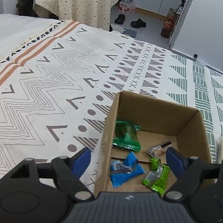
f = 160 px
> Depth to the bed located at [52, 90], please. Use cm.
36.7 cm
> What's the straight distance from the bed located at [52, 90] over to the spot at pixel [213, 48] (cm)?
155.7 cm
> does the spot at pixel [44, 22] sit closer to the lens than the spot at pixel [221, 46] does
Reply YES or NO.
YES
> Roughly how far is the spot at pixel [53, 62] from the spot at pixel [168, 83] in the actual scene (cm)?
36.4 cm
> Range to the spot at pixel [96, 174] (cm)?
24.5 cm
